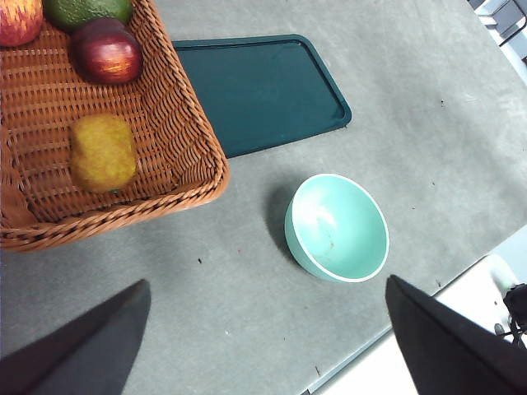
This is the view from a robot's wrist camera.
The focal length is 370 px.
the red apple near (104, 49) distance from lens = 13.5 in
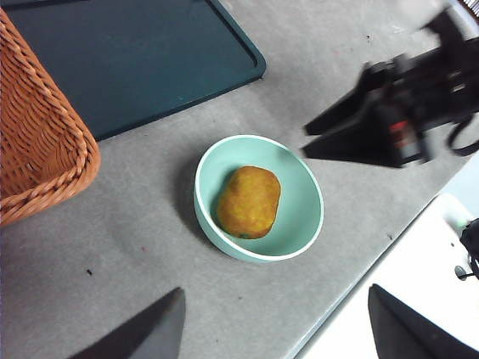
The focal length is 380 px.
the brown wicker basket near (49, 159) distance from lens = 11.2 in
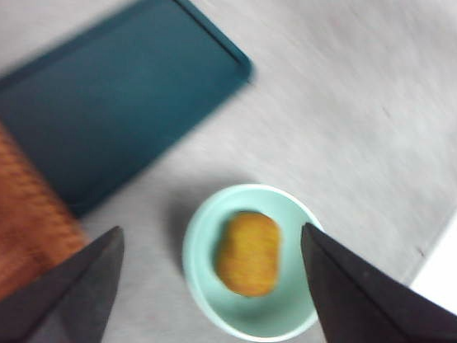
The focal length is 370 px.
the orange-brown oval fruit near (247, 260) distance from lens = 12.2 in
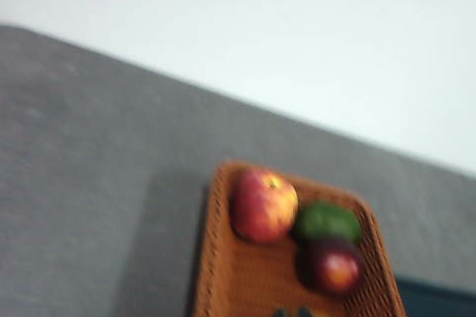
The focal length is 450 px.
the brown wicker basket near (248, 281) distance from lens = 17.6 in
